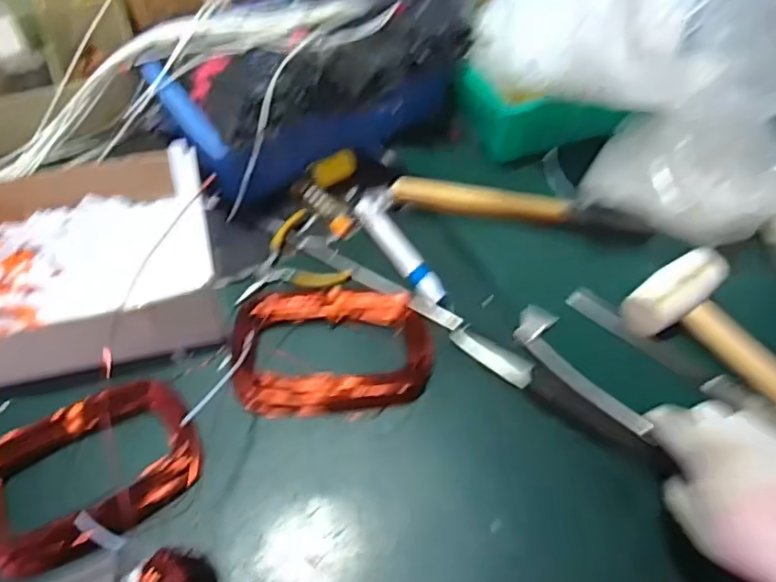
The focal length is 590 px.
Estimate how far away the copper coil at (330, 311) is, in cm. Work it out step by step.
Edge pixels: (232, 359), (433, 341)
Actual size parallel to the image plane: about 17.8 cm
Apparent size = sqrt((433 - 232)^2 + (359 - 341)^2) = 202 px
Depth = focal length * actual size / apparent size = 590 * 17.8 / 202 = 52.0 cm
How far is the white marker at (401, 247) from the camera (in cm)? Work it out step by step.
Edge pixels: (362, 194), (442, 307)
Actual size parallel to the image plane: about 13.7 cm
Apparent size = sqrt((442 - 362)^2 + (307 - 194)^2) = 138 px
Depth = focal length * actual size / apparent size = 590 * 13.7 / 138 = 58.6 cm
